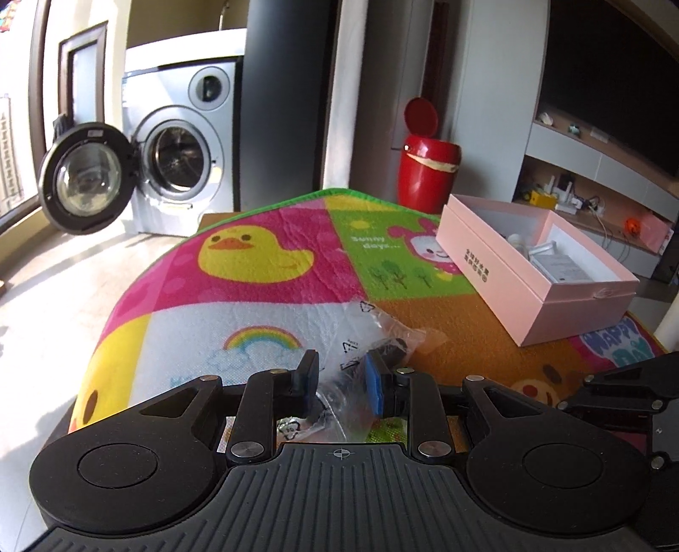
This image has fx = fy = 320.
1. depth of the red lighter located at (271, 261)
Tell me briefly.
I can't see the red lighter here.
2. In terms of distance from the camera, does the spot at (350, 70) exceed the spot at (170, 167)? Return a boolean.
False
3. Does this frame include the pink box? Return a boolean.
True
4. Point to a red bin.
(428, 170)
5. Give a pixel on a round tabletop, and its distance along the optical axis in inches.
I can't find the round tabletop in this picture.
6. Which is at less depth: the spot at (251, 51) or the washing machine? Tell me briefly.
The spot at (251, 51).
